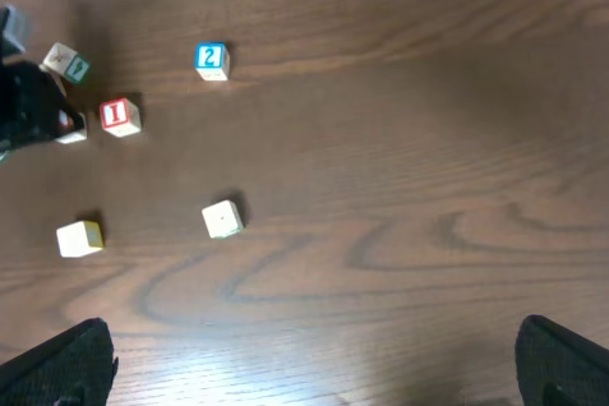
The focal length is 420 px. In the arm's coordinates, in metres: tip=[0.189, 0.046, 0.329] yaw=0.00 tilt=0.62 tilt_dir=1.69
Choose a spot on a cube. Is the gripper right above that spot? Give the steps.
Cube: pixel (120, 111)
Going straight down, the gripper lands at: (336, 292)
Error right in the image ≈ -0.231 m
Error up in the image ≈ 0.189 m
Image right, in the arm's axes = (cos(yaw), sin(yaw)) = (cos(0.00), sin(0.00)) = (1.000, 0.000)
Image up, in the arm's axes = (-sin(yaw), cos(yaw)) = (0.000, 1.000)
Move = error right × image right + error up × image up = -0.231 × (1.000, 0.000) + 0.189 × (0.000, 1.000) = (-0.231, 0.189) m
New position = tip + move = (0.189, 0.046) + (-0.231, 0.189) = (-0.042, 0.235) m
Length of the move = √((-0.231)² + 0.189²) = 0.298 m
Lined up (within 0.02 m)? 0.298 ≥ 0.02, so no
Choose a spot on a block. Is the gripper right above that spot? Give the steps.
Block: pixel (211, 52)
Going straight down, the gripper lands at: (336, 292)
Error right in the image ≈ -0.134 m
Error up in the image ≈ 0.254 m
Image right, in the arm's axes = (cos(yaw), sin(yaw)) = (cos(0.00), sin(0.00)) = (1.000, 0.000)
Image up, in the arm's axes = (-sin(yaw), cos(yaw)) = (0.000, 1.000)
Move = error right × image right + error up × image up = -0.134 × (1.000, 0.000) + 0.254 × (0.000, 1.000) = (-0.134, 0.254) m
New position = tip + move = (0.189, 0.046) + (-0.134, 0.254) = (0.055, 0.300) m
Length of the move = √((-0.134)² + 0.254²) = 0.287 m
Lined up (within 0.02 m)? 0.287 ≥ 0.02, so no
